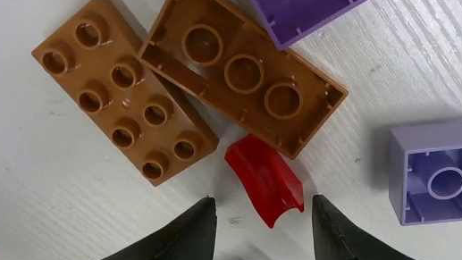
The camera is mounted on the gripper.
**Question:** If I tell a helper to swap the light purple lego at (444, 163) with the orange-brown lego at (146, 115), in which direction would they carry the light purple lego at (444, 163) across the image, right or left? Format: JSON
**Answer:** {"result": "left"}

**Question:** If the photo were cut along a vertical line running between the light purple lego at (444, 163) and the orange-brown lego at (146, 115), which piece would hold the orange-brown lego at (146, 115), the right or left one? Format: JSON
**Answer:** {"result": "left"}

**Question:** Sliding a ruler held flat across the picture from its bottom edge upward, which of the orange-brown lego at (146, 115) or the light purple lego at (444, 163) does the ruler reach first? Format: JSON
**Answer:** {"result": "the light purple lego"}

